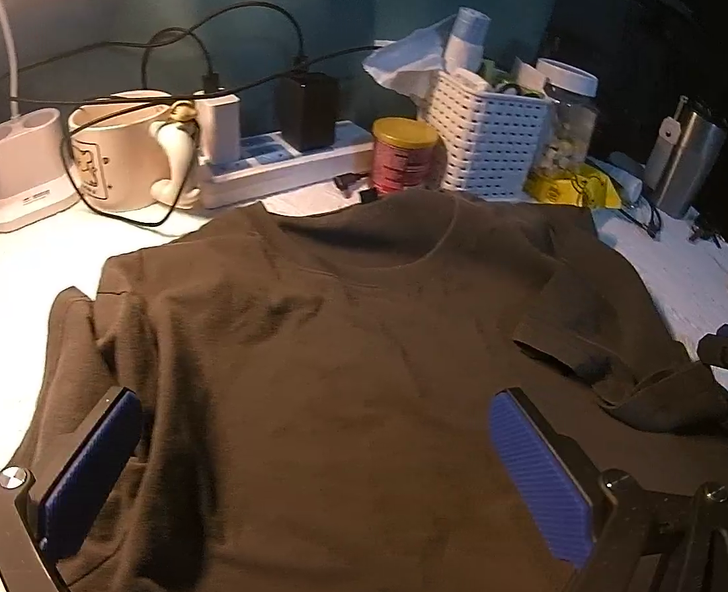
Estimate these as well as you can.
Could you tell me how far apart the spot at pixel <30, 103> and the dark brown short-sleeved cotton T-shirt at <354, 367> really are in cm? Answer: 38.4cm
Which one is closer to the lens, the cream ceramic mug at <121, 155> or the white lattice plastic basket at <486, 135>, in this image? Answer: The cream ceramic mug
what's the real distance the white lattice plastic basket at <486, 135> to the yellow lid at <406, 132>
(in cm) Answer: 7.0cm
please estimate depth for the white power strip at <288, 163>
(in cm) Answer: 33.3cm
